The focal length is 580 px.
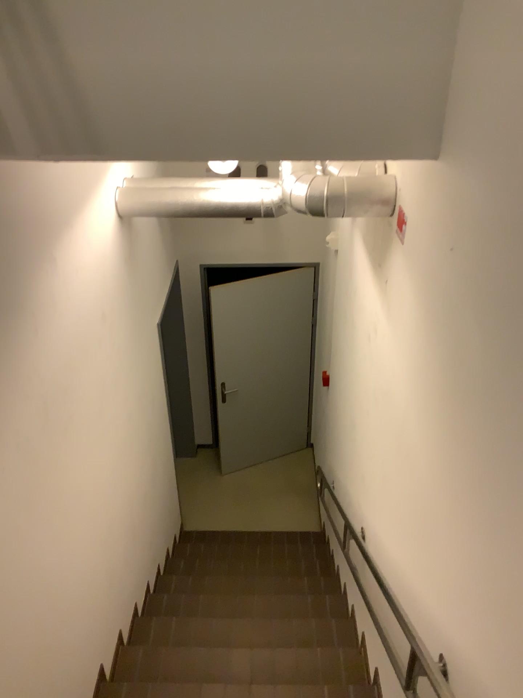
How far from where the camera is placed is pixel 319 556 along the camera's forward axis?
13.6 feet

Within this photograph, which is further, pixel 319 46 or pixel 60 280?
pixel 60 280

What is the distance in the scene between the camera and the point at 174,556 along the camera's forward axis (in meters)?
4.11

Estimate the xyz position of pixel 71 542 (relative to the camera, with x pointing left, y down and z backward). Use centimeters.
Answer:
(69, 73, -211)

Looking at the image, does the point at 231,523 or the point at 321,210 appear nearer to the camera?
the point at 321,210

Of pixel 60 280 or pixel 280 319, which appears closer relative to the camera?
pixel 60 280

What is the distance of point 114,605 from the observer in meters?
2.70

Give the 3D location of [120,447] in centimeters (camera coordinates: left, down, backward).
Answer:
(70, 53, -288)

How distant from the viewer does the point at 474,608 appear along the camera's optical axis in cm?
128

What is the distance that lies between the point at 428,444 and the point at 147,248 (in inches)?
94.5

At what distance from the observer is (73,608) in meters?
2.12

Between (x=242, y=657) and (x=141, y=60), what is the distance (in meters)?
2.56

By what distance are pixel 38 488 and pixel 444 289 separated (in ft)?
4.46

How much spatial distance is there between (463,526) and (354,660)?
172cm

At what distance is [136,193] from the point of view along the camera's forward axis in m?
2.86

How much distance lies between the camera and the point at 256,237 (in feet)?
15.4

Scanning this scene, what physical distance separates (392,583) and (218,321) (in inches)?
113

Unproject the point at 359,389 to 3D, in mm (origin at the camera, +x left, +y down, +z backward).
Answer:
(-497, 243, -2900)

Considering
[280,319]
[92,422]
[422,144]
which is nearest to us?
[422,144]

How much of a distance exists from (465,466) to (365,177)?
115cm

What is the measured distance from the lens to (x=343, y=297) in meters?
3.42

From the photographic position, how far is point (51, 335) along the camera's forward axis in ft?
6.35

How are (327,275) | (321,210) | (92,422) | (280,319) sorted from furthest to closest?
(280,319)
(327,275)
(92,422)
(321,210)
